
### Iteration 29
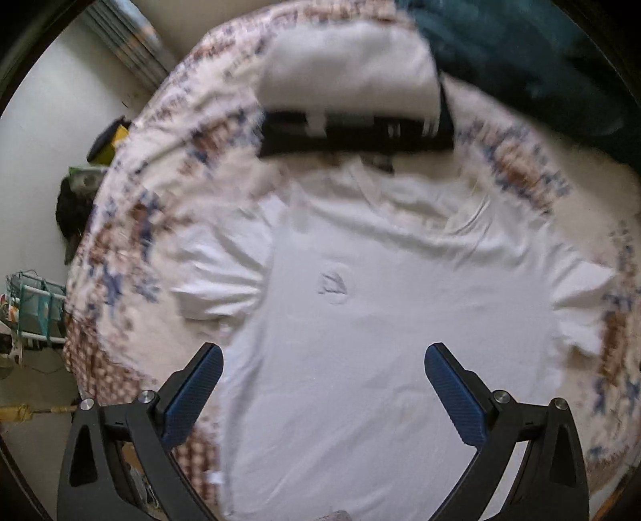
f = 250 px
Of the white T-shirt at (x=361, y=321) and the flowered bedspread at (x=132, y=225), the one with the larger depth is the flowered bedspread.
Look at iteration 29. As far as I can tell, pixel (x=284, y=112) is 28.4 centimeters from the camera.
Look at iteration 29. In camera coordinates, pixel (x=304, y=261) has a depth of 26.6 centimeters.

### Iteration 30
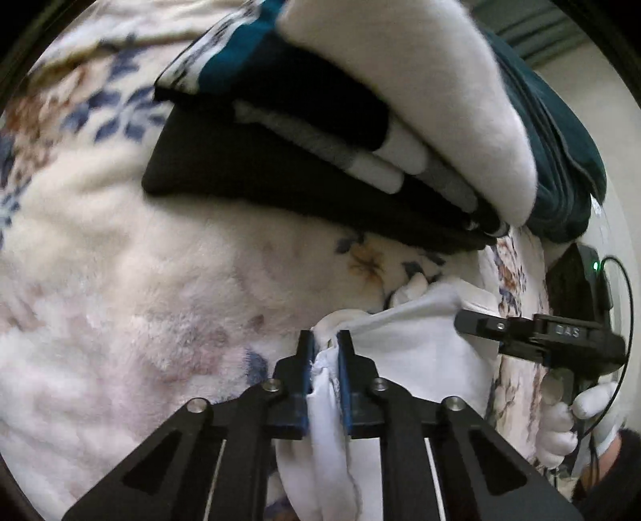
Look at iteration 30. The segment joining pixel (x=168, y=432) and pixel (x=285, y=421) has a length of 3.8 centimeters.
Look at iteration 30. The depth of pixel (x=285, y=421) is 6.5 centimeters.

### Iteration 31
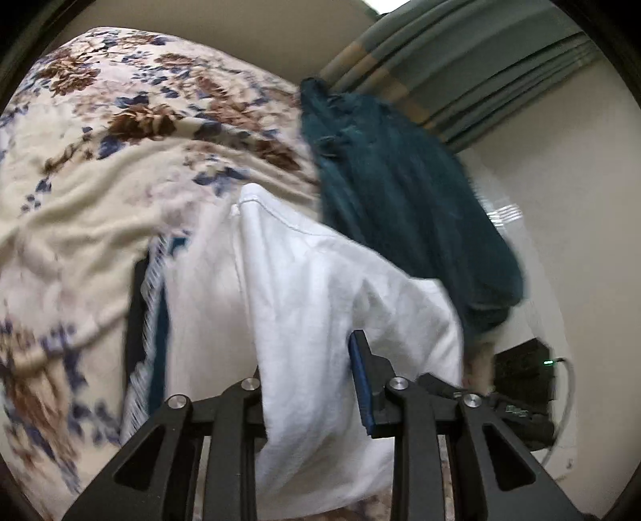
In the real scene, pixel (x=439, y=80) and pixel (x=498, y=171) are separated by 60.2 centimeters, point to point.
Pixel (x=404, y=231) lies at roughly 47.3 centimeters from the camera.
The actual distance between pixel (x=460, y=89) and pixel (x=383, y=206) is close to 117.1 centimeters.

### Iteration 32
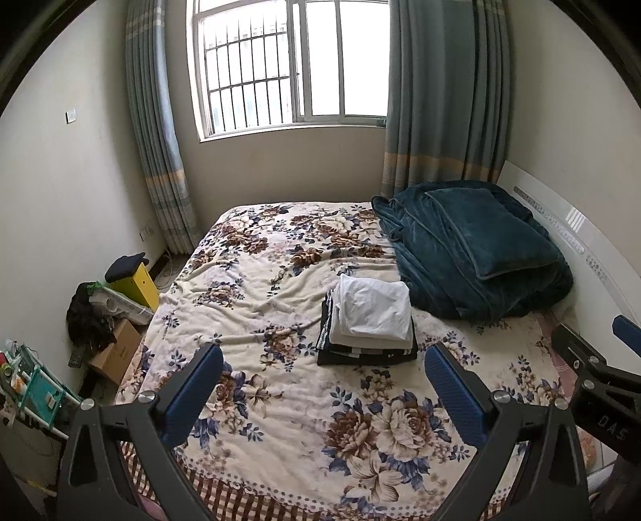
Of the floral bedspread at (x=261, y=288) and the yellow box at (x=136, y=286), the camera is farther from the yellow box.
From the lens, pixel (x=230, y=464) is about 50.5 centimeters away.
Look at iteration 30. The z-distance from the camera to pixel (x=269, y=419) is 6.5 centimeters.
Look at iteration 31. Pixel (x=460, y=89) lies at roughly 91.4 centimeters from the camera.
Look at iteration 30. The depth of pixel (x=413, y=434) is 5.4 centimeters.
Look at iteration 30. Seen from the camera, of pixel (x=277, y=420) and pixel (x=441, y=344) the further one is pixel (x=441, y=344).
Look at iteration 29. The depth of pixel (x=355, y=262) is 25.4 centimeters.
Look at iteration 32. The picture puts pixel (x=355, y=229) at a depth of 137.4 centimeters.
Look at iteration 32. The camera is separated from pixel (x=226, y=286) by 109.0 centimeters.
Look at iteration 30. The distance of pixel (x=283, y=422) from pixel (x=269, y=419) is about 0.5 centimeters.
